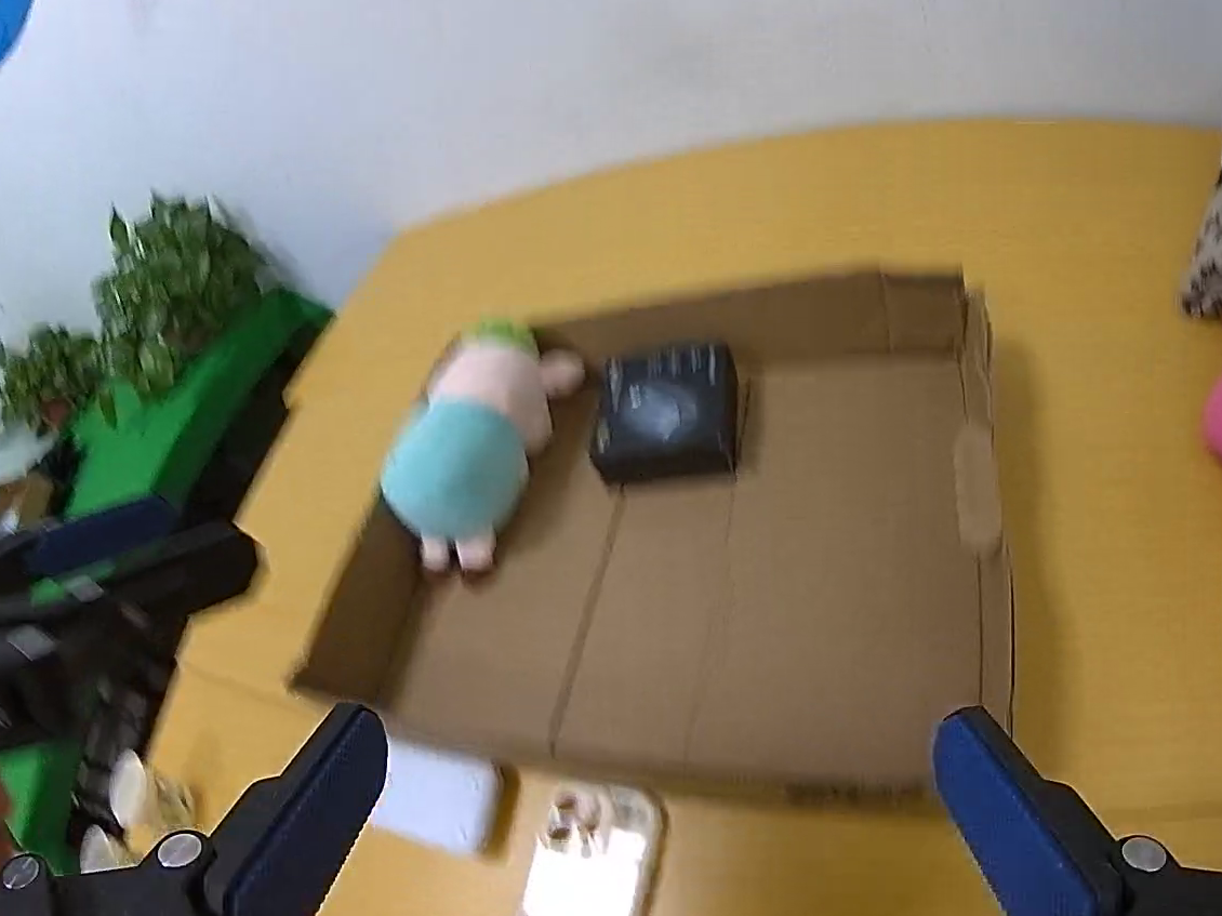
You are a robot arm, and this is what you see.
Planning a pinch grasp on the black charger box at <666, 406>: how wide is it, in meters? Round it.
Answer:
0.11 m.
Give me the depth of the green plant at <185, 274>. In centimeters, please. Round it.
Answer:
92 cm.
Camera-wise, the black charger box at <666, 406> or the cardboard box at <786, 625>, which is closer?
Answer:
The cardboard box.
